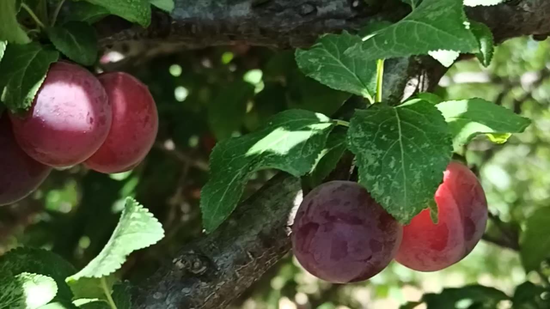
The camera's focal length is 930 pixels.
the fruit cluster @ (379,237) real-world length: 8.1 cm
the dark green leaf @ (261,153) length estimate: 6.5 cm
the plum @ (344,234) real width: 4.3 cm
